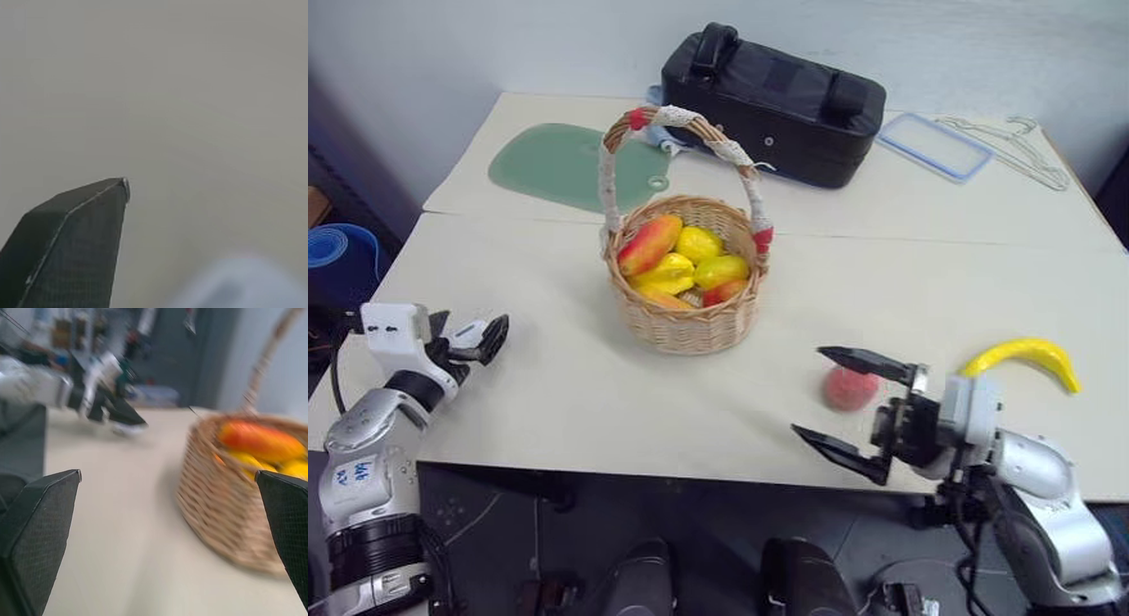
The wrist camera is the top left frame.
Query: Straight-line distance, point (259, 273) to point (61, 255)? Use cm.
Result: Approximately 5.9 cm.
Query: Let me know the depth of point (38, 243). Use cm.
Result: Approximately 7.2 cm.
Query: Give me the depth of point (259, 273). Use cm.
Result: Approximately 11.7 cm.
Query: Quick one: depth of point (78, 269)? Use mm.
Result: Approximately 78 mm.
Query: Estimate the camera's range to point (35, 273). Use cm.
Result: Approximately 6.7 cm.
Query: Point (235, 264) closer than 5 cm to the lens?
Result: No.
